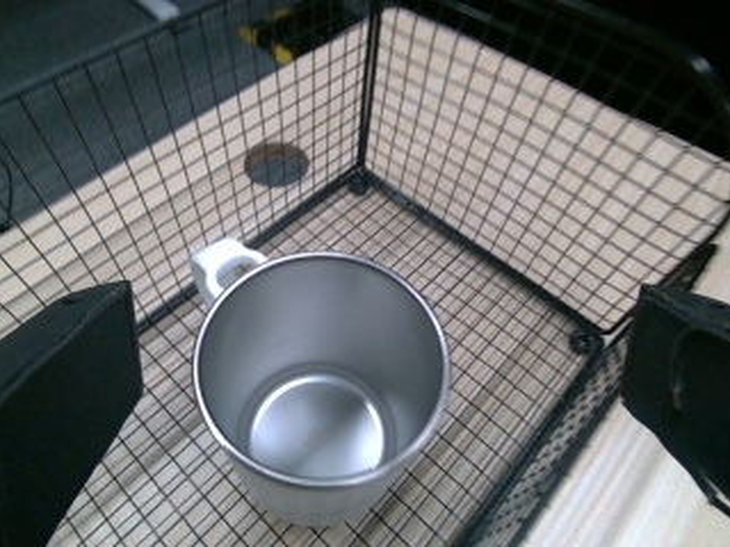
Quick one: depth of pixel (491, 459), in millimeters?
258 mm from the camera.
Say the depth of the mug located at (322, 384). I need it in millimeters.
Looks like 246 mm.
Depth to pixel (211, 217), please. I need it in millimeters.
Close to 334 mm.
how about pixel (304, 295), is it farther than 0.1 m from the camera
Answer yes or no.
yes
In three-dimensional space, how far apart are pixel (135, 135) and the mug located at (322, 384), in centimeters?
121.7 cm or so.
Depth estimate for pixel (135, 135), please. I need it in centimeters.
123.8 cm from the camera.
